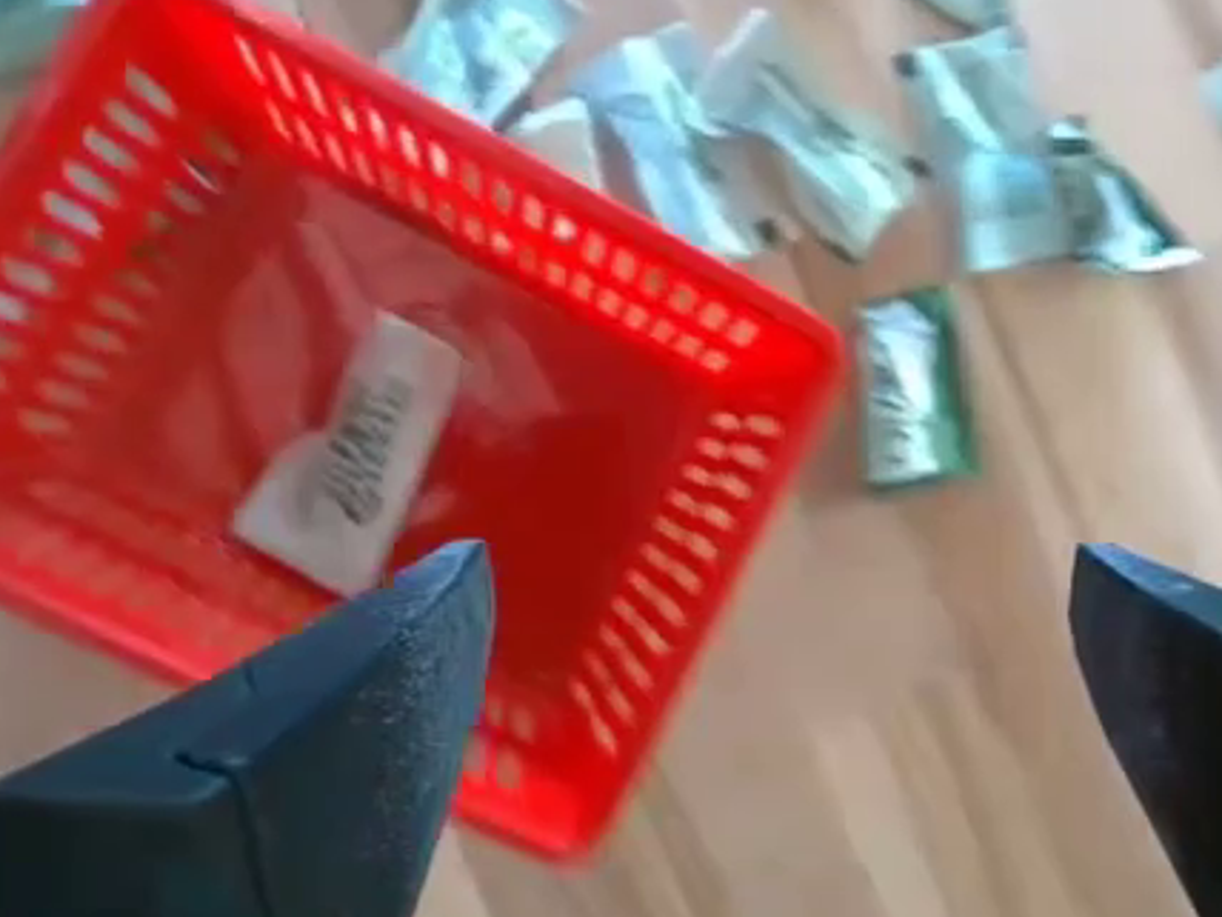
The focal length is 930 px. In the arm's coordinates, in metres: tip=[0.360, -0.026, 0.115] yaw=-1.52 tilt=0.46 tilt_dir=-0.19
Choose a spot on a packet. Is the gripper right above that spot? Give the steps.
Packet: at (498, 18)
Going straight down, the gripper lands at: (721, 549)
Error right in the image ~ -0.049 m
Error up in the image ~ 0.127 m
Image right, in the arm's axes = (cos(yaw), sin(yaw)) = (cos(-1.52), sin(-1.52)) = (0.051, -0.999)
Image up, in the arm's axes = (-sin(yaw), cos(yaw)) = (0.999, 0.051)
Move = error right * image right + error up * image up = -0.049 * (0.051, -0.999) + 0.127 * (0.999, 0.051) = (0.124, 0.055) m
Goal = tip + move = (0.360, -0.026) + (0.124, 0.055) = (0.484, 0.029) m
Distance to move = sqrt(0.124**2 + 0.055**2) = 0.136 m
Lined up (within 0.02 m)? 0.136 >= 0.02, so no
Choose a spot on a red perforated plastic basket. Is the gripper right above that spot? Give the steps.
Red perforated plastic basket: at (229, 198)
Going straight down, the gripper lands at: (721, 549)
Error right in the image ~ -0.109 m
Error up in the image ~ 0.079 m
Image right, in the arm's axes = (cos(yaw), sin(yaw)) = (cos(-1.52), sin(-1.52)) = (0.051, -0.999)
Image up, in the arm's axes = (-sin(yaw), cos(yaw)) = (0.999, 0.051)
Move = error right * image right + error up * image up = -0.109 * (0.051, -0.999) + 0.079 * (0.999, 0.051) = (0.073, 0.113) m
Goal = tip + move = (0.360, -0.026) + (0.073, 0.113) = (0.433, 0.087) m
Distance to move = sqrt(0.073**2 + 0.113**2) = 0.135 m
Lined up (within 0.02 m)? 0.135 >= 0.02, so no
